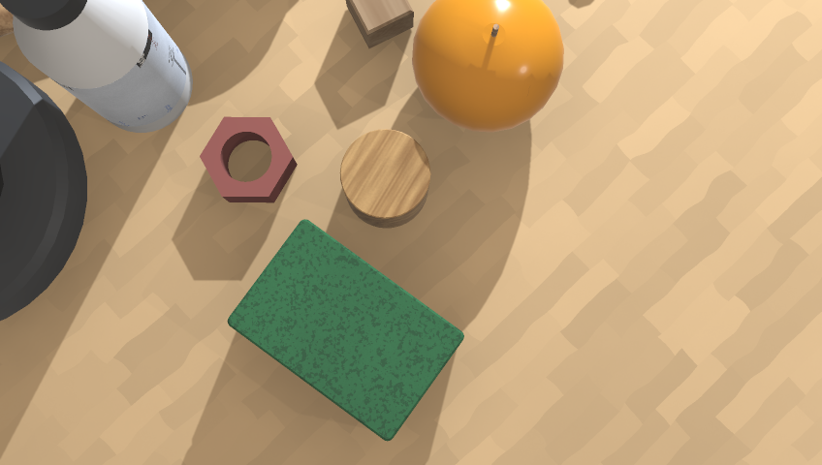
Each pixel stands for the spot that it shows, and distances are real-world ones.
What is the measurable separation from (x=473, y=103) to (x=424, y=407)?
0.15 metres

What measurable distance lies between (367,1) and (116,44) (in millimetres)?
132

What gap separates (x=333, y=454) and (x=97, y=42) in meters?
0.22

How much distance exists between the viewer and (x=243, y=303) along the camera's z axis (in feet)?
1.42

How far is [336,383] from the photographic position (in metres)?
0.43

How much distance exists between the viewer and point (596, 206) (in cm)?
47.5

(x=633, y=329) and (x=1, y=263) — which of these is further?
(x=633, y=329)

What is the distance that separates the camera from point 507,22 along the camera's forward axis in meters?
0.42

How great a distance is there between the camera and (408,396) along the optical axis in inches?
16.87

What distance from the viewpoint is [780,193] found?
0.48 m

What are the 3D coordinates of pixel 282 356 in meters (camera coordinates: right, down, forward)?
(-0.058, 0.056, 0.430)

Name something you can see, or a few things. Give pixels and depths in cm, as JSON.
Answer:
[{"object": "nut", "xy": [234, 138], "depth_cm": 46.1}, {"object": "sponge", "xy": [346, 329], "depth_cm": 43.2}]

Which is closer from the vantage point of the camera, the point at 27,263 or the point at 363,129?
the point at 27,263

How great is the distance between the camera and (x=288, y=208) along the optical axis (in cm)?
47.3

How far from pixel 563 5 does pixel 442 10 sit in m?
0.09

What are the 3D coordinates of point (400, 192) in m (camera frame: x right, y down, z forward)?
(-0.005, -0.018, 0.435)

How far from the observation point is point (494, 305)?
1.538 ft

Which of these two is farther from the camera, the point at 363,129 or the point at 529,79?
the point at 363,129
